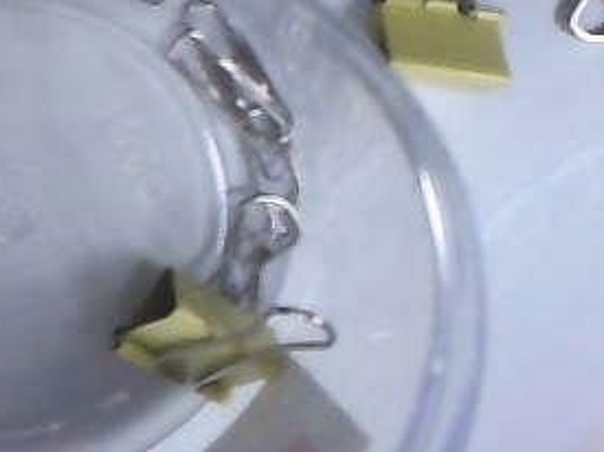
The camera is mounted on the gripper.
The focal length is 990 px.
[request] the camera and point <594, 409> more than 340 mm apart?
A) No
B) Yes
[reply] A
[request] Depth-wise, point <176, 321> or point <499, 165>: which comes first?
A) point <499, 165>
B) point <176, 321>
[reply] B
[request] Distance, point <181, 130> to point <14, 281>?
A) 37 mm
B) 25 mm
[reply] A
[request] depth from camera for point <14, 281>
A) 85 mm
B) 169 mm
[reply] B
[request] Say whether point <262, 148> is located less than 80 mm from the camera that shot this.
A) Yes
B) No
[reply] B
